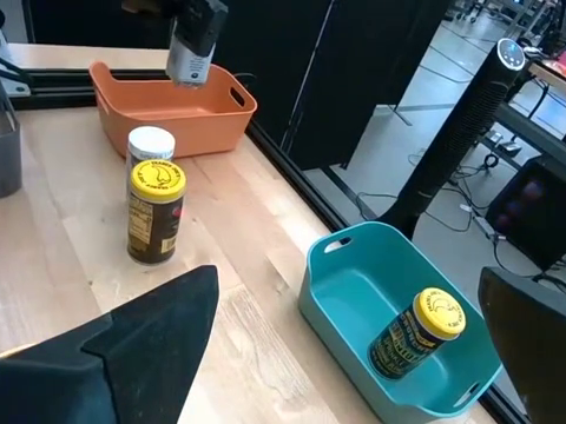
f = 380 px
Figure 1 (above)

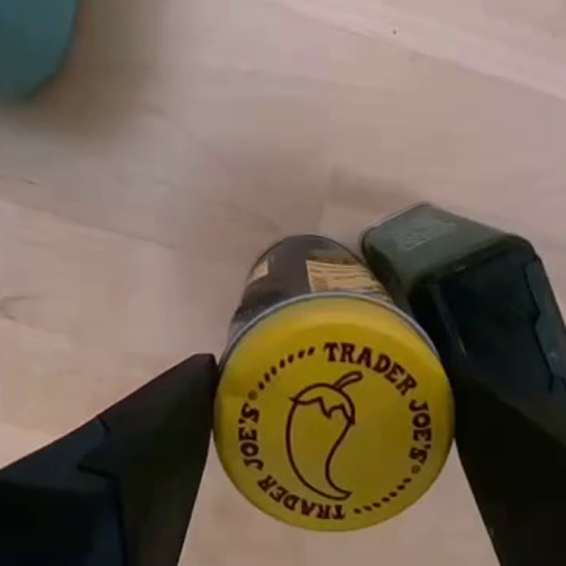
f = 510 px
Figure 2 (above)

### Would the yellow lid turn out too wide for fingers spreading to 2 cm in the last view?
yes

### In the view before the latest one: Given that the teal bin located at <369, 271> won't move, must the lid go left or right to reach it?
right

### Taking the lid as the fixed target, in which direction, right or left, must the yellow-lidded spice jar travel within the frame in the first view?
left

